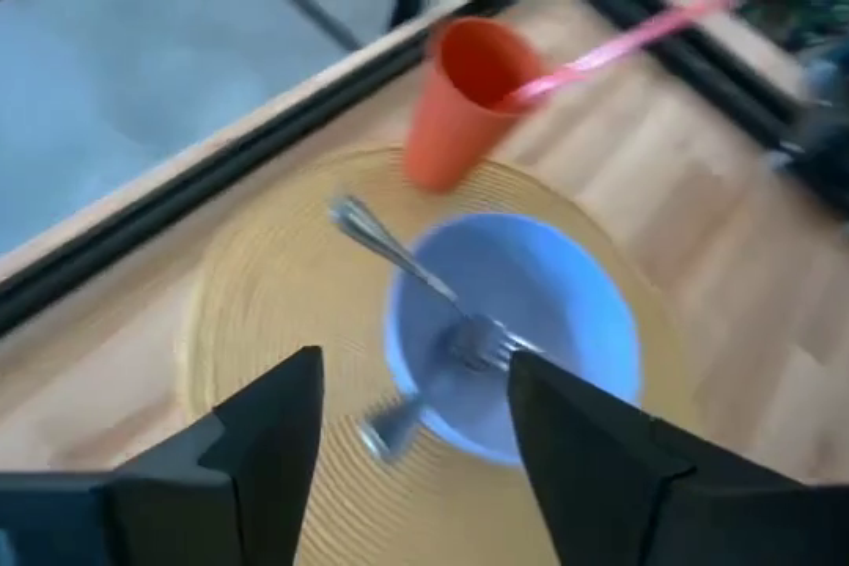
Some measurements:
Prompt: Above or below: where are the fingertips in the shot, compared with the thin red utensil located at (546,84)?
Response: The fingertips appear below the thin red utensil located at (546,84) in the shot.

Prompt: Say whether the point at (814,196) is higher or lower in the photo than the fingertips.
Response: The point at (814,196) is higher in the photo.

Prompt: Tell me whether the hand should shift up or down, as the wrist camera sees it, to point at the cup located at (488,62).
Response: Direction: up.

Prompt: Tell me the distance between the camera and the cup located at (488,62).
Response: Its depth is about 0.344 m.

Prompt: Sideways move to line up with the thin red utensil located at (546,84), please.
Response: Just about 0.093 m right.

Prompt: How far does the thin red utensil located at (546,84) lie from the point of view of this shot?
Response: I'd say 0.319 m.

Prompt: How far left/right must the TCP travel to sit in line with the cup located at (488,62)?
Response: Looks like 0.061 m right.

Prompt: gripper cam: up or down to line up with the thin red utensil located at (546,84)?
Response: That's a move up.

